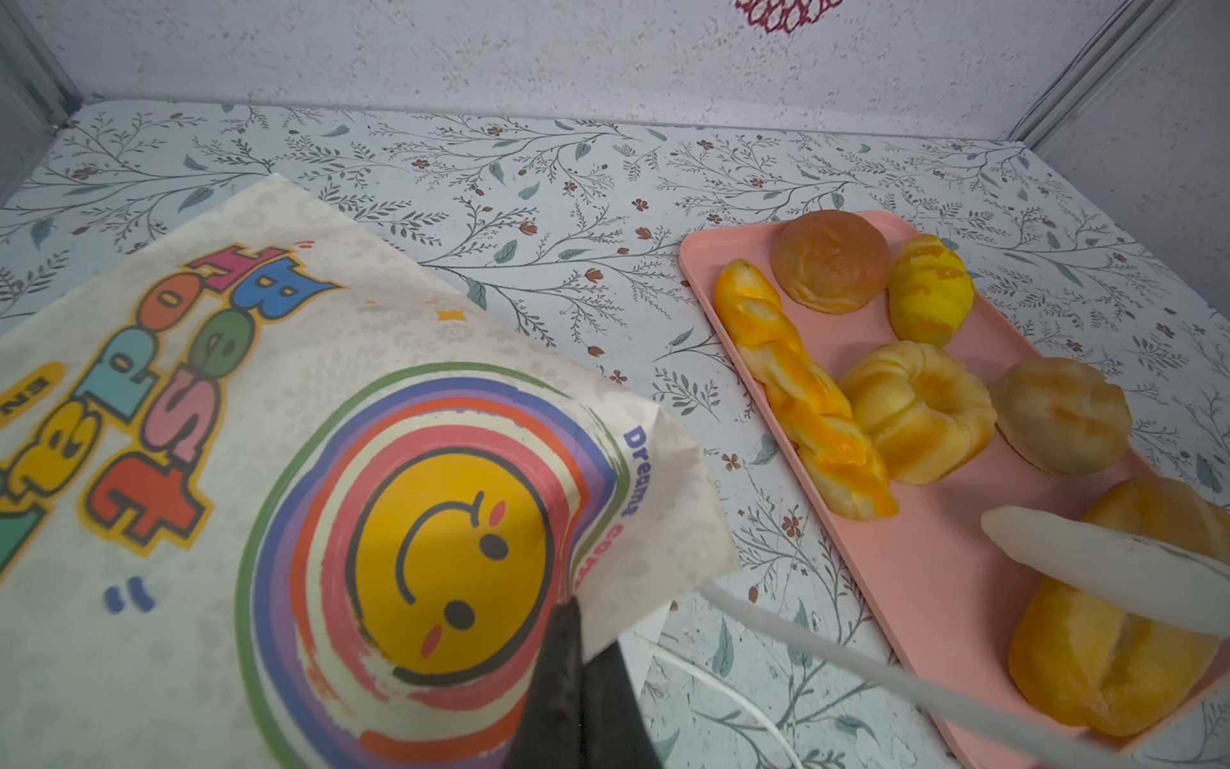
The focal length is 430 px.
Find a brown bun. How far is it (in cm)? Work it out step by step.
Position in the image: (831, 260)
Opposite edges: (810, 213), (855, 311)
Span in pixels = sqrt((855 - 810)**2 + (311 - 213)**2) = 108 px
Physical span ~ 8.4 cm
Distance = focal length * physical span / span in pixels = 430 * 8.4 / 108 = 33.4 cm
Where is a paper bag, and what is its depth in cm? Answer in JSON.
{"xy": [199, 466], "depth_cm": 14.1}
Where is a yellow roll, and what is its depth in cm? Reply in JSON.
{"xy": [931, 289], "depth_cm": 35.1}
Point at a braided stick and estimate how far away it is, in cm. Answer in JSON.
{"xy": [798, 399], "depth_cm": 28.7}
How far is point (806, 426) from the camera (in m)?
0.28
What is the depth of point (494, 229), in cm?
37.6
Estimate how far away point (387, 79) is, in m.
0.46
